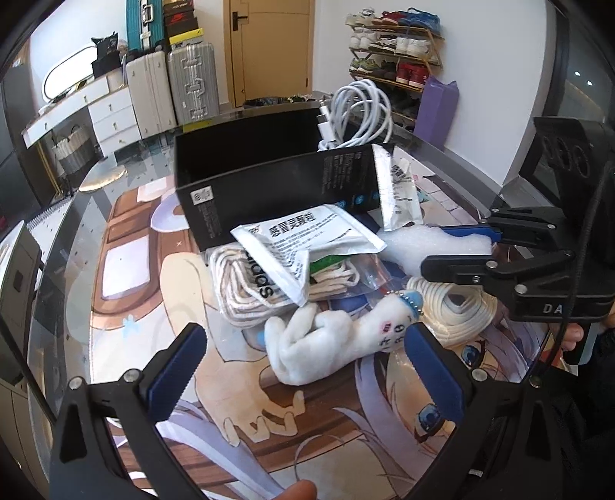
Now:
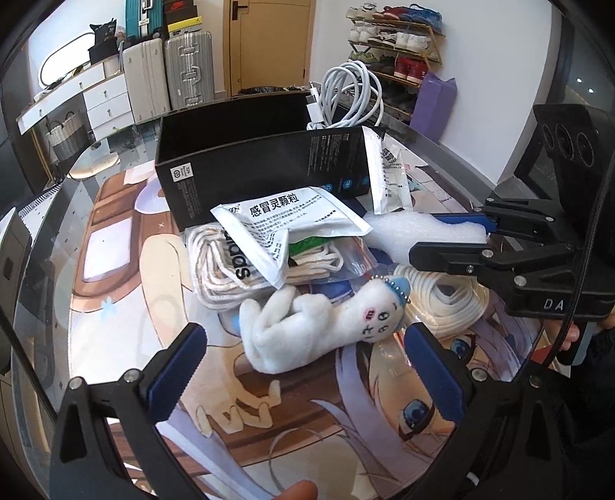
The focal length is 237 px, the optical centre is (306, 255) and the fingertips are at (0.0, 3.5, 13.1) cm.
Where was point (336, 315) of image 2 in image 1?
[355, 329]
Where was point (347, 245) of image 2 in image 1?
[362, 261]
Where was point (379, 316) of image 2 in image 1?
[396, 328]
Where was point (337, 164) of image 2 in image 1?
[350, 181]
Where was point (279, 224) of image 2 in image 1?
[298, 243]
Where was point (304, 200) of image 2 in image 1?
[320, 219]
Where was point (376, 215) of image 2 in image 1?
[388, 231]
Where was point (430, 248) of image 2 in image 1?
[439, 261]
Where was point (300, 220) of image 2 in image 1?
[317, 239]
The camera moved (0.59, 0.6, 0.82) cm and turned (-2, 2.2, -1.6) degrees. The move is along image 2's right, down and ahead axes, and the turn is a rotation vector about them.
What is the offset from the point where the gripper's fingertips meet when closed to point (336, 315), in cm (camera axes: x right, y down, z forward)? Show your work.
Match in image 1: (355, 329)
Lens distortion: small
With the camera's turn undone = (355, 329) rotated by (2, -2.2, 1.6) degrees = (343, 321)
Shift in x = 343 - 336 = 7 px, too small to triangulate
Depth ≈ 11.2 cm
Right of the camera = (x - centre x) * depth / focal length = (336 - 306) * 11.2 / 237 = 1.4 cm
Down from the camera = (y - centre y) * depth / focal length = (315 - 255) * 11.2 / 237 = 2.8 cm
Offset = (right, down, depth) - fingertips = (1.4, 2.8, 11.2) - (0.0, 3.5, 13.1) = (1.4, -0.7, -1.9) cm
If I closed now, would that point be between the fingertips? maybe
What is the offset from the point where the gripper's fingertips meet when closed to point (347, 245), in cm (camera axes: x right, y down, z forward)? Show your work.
Match in image 1: (362, 261)
Lens distortion: small
With the camera's turn undone = (362, 261) rotated by (2, -2.2, 1.6) degrees = (352, 254)
Shift in y = 254 - 245 = 9 px, too small to triangulate
Depth ≈ 15.9 cm
Right of the camera = (x - centre x) * depth / focal length = (347 - 306) * 15.9 / 237 = 2.8 cm
Down from the camera = (y - centre y) * depth / focal length = (245 - 255) * 15.9 / 237 = -0.7 cm
Offset = (right, down, depth) - fingertips = (2.8, -0.7, 15.9) - (0.0, 3.5, 13.1) = (2.8, -4.2, 2.8) cm
If I closed now, would that point be between the fingertips? no
